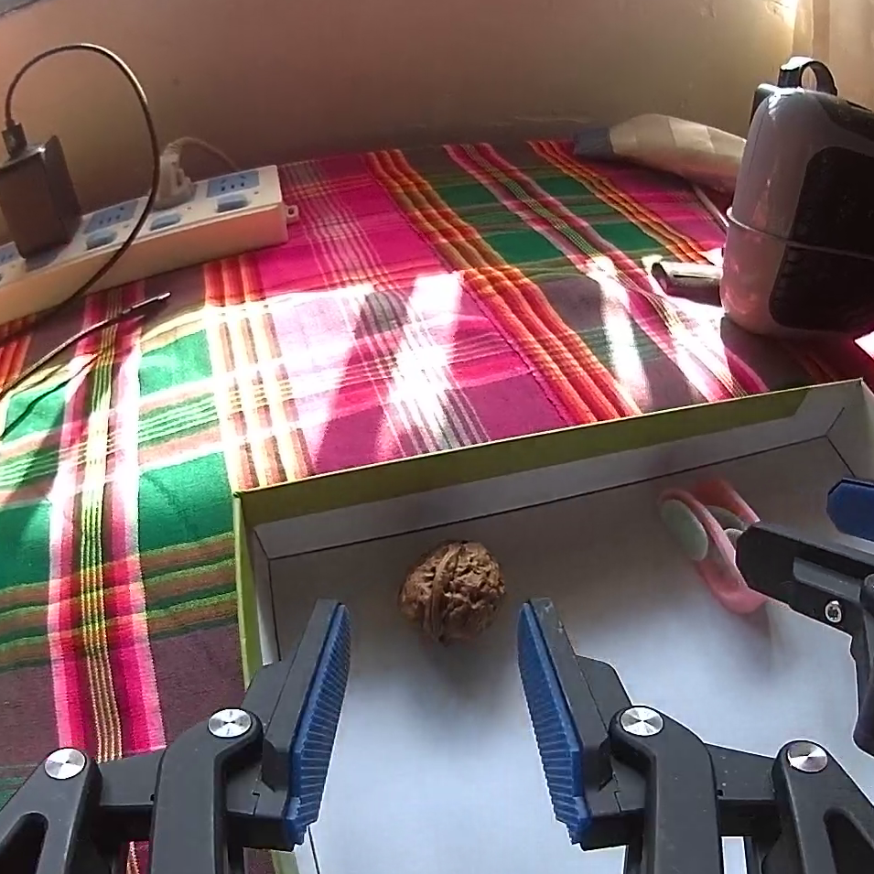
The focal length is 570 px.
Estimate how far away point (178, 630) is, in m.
0.158
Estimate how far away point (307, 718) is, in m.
0.081
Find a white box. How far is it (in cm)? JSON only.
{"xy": [617, 454], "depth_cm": 17.6}
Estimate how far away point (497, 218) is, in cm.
32.7
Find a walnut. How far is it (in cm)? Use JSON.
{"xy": [452, 591], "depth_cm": 14.3}
